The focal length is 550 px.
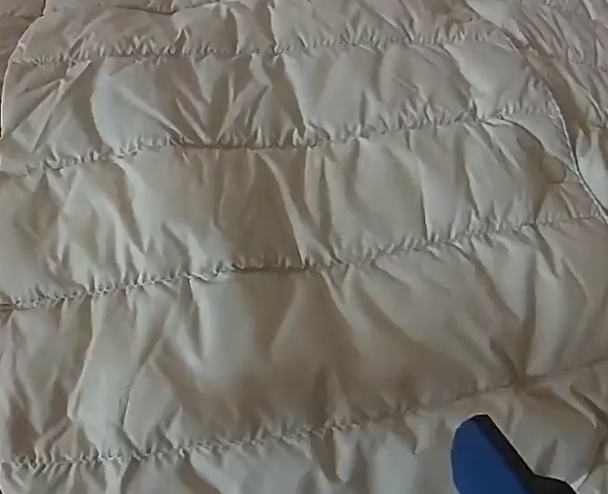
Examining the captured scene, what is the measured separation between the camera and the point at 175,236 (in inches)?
5.88

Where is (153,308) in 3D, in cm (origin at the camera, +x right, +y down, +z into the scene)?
(-3.9, 1.6, 14.0)

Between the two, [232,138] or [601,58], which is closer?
[232,138]

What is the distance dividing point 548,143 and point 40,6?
0.212m

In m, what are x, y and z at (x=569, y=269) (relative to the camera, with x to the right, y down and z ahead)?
(0.082, 0.006, 0.157)

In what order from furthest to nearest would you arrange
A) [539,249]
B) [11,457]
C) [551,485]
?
[539,249]
[11,457]
[551,485]

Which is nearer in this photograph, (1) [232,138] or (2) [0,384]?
(2) [0,384]

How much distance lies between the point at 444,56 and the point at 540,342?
11.5 centimetres

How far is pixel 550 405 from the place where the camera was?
0.457ft

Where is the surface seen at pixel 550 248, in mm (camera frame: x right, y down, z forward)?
(77, 0, 160)

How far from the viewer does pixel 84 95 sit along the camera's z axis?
170mm

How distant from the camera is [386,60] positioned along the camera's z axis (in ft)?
0.648

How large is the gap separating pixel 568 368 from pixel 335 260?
0.075m

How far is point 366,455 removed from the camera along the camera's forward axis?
13.0 centimetres

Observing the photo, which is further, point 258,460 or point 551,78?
point 551,78

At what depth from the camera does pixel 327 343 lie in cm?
14.0

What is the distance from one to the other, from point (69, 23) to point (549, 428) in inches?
8.59

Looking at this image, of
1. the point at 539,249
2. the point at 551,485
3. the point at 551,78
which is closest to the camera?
the point at 551,485

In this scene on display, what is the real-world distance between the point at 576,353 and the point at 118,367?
127 millimetres

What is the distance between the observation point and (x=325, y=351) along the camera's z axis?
0.139 meters

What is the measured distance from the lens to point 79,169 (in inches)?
6.23

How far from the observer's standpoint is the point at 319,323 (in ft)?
0.469

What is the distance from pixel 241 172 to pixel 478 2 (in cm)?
15.7
